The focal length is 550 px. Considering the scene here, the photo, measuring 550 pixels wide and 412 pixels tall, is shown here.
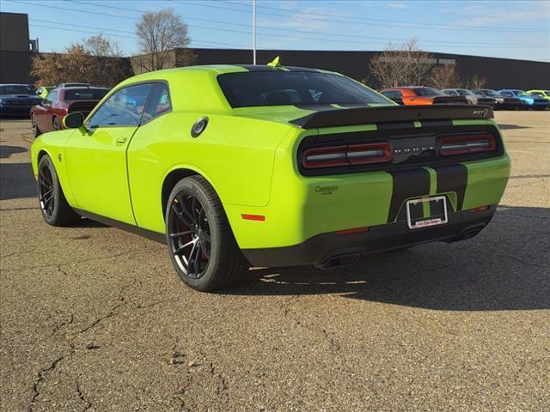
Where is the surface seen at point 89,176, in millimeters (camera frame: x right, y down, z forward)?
(-1600, -256, 4754)

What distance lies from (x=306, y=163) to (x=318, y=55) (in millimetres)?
59667

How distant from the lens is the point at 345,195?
2979mm

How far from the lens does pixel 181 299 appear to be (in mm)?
3598

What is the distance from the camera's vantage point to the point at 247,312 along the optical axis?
11.0ft

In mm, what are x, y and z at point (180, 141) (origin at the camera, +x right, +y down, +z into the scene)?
(-627, -428, 3633)

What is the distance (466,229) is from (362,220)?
94 cm

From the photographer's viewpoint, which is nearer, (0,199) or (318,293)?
(318,293)

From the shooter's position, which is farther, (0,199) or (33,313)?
(0,199)

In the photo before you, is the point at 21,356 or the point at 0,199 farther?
the point at 0,199

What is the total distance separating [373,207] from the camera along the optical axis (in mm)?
3078

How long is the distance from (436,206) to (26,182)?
23.3 feet

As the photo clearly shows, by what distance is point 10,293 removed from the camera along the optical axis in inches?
148

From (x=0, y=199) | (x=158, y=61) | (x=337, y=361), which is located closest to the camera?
(x=337, y=361)

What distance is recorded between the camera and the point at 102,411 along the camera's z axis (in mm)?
2334

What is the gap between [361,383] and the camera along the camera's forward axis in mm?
2492

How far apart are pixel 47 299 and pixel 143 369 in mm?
1291

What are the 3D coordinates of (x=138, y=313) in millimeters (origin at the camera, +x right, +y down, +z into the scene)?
(-837, 662, 3379)

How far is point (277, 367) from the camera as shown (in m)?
2.67

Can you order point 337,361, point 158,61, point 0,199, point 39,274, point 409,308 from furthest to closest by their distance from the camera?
point 158,61 → point 0,199 → point 39,274 → point 409,308 → point 337,361

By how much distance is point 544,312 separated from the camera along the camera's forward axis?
3225mm

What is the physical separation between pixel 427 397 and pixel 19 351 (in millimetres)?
2082

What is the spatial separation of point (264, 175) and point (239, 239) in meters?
0.49
